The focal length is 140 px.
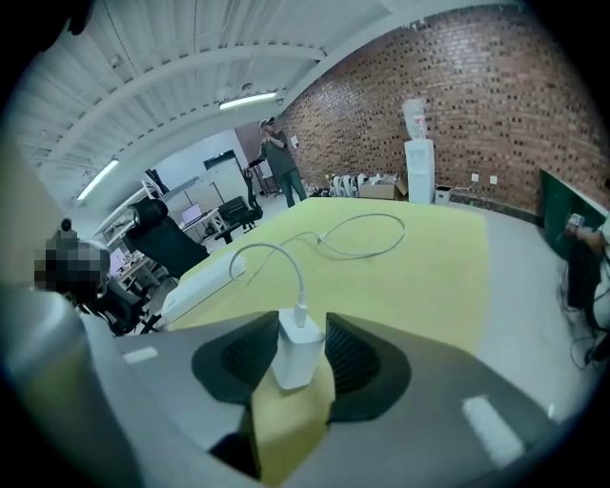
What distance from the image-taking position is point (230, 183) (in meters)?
3.814

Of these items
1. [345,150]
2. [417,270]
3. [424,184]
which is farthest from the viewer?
[345,150]

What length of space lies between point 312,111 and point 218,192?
3.276m

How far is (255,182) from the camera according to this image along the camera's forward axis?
620.8 cm

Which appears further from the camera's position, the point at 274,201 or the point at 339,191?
the point at 274,201

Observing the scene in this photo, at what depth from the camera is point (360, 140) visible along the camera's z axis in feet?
6.767

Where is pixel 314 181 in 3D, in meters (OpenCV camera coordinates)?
(0.262, -1.654, 3.774)

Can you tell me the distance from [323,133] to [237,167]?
2641 millimetres

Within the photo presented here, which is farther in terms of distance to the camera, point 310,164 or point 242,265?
point 310,164

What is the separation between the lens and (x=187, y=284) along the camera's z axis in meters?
0.279

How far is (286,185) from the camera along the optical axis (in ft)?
7.234

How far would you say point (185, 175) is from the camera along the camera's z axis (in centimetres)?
482.2

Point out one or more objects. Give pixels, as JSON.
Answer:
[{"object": "white charger", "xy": [298, 347]}]

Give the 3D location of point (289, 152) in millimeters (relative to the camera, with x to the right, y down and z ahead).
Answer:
(-232, -1354, 1984)

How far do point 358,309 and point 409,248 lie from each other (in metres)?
0.130

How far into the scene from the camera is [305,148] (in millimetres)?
3272

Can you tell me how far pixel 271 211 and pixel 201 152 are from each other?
5.177 m

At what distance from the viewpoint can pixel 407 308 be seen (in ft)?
0.424
